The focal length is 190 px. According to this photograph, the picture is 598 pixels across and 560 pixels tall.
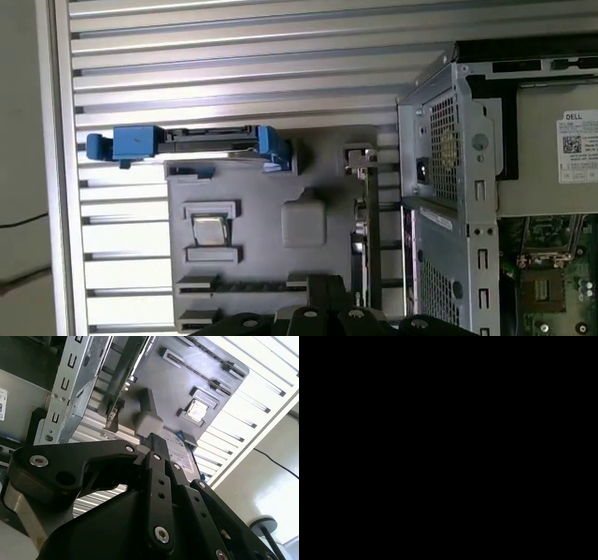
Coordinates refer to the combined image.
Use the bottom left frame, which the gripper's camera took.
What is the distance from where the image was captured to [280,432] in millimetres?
1143

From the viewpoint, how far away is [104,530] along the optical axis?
61mm

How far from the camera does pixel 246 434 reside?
0.411m

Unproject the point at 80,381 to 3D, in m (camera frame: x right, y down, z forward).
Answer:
(-0.071, -0.068, 0.190)

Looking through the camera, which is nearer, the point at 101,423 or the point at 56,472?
the point at 56,472

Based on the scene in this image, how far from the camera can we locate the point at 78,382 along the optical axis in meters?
0.179

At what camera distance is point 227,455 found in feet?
1.447

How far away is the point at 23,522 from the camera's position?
67 mm

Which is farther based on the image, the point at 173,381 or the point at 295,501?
the point at 295,501

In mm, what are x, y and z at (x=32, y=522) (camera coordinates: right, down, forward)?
(-41, 26, 64)

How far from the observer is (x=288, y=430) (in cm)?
114.2

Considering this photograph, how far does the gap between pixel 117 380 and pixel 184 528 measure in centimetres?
30.3

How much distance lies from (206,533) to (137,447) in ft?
0.244

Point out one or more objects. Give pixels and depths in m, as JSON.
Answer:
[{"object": "ram", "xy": [125, 379], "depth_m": 0.260}]

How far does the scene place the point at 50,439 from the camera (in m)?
0.199

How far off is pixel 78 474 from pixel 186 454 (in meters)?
0.278

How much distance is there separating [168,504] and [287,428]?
1364mm
